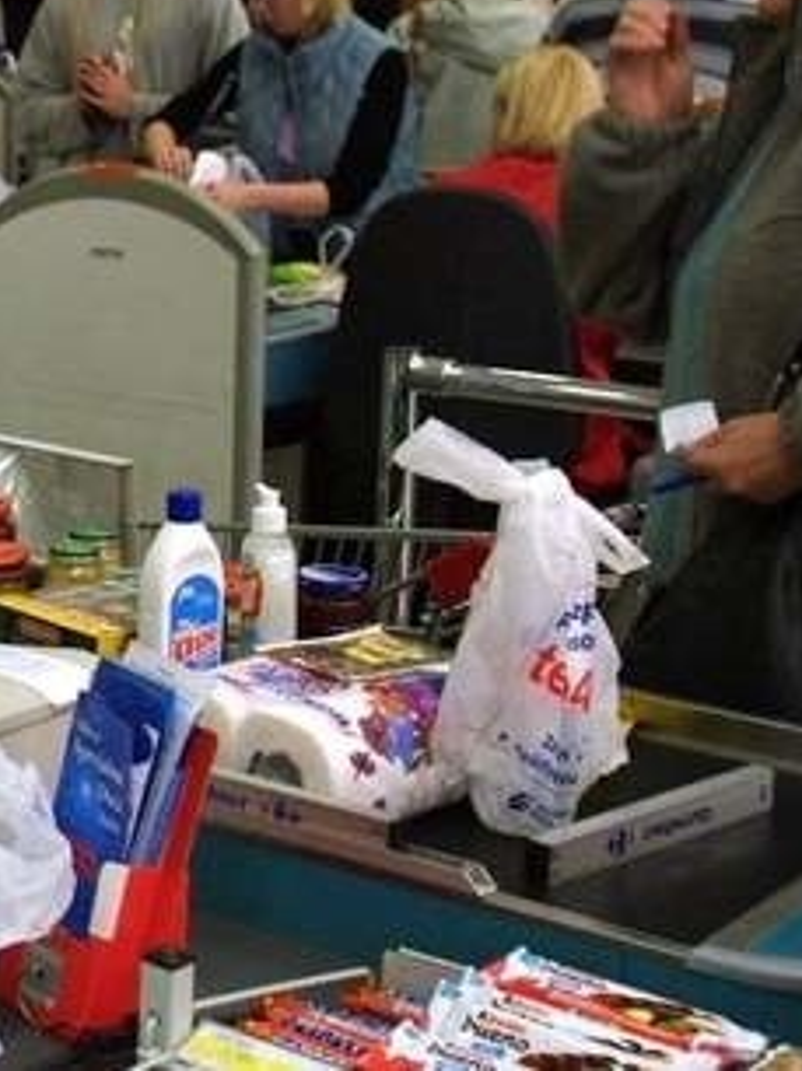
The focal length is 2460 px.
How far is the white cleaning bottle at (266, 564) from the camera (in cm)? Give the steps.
Edge pixels: (260, 481), (278, 643)
Actual size ≈ 16.1 cm
Size in the image = √((278 − 260)² + (643 − 481)²) = 163 px
Depth = focal length × actual size ÷ size in the image = 2460 × 16.1 ÷ 163 = 243.0 cm
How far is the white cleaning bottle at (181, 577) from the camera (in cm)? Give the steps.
Edge pixels: (185, 486), (180, 667)
Actual size ≈ 15.9 cm
Size in the image = √((185 − 180)² + (667 − 486)²) = 181 px
Depth = focal length × actual size ÷ size in the image = 2460 × 15.9 ÷ 181 = 216.1 cm
